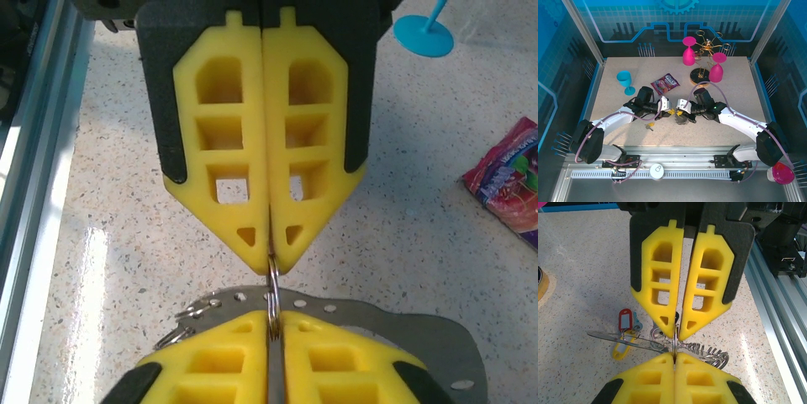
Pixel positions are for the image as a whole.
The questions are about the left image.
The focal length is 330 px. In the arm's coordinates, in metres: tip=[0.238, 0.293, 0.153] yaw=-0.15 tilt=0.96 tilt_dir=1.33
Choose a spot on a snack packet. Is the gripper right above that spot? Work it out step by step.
Snack packet: pixel (513, 181)
Spot straight below the gripper: (247, 359)
Error right in the picture ≈ 0.216 m
Error up in the picture ≈ 0.132 m
Picture right, in the arm's axes = (cos(yaw), sin(yaw)) = (cos(-0.15), sin(-0.15)) = (0.989, -0.149)
Picture up, in the arm's axes = (-sin(yaw), cos(yaw)) = (0.149, 0.989)
Move = error right × picture right + error up × picture up = 0.216 × (0.989, -0.149) + 0.132 × (0.149, 0.989) = (0.233, 0.098) m
New position = tip + move = (0.238, 0.293) + (0.233, 0.098) = (0.471, 0.391) m
Distance to move = √(0.233² + 0.098²) = 0.253 m
Lined up (within 0.02 m)? 0.253 ≥ 0.02, so no
